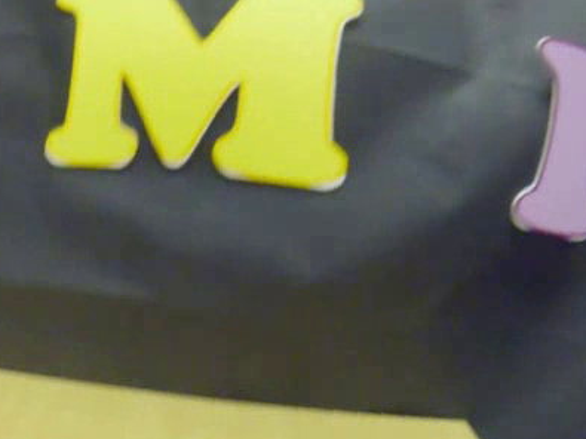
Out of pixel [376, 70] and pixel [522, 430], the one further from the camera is pixel [522, 430].
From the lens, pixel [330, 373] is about 604 millimeters away.
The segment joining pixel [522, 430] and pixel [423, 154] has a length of 502 millimeters.
